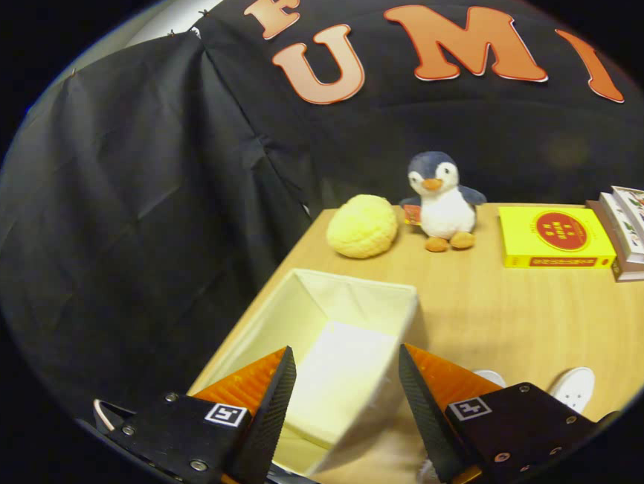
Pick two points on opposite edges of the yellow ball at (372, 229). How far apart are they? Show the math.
Physical size ≈ 15.0 cm
Endpoints: (332, 216), (396, 237)
Size in the image = √((396 − 332)² + (237 − 216)²) = 67 px
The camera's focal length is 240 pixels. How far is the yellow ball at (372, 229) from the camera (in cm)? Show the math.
Distance = focal length × physical size ÷ size in the image = 240 × 15.0 ÷ 67 = 53.7 cm
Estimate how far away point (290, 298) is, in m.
0.36
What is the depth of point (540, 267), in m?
0.35
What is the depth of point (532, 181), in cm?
50.2
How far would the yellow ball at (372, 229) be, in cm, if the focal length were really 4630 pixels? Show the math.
Distance = focal length × physical size ÷ size in the image = 4630 × 15.0 ÷ 67 = 1036.6 cm
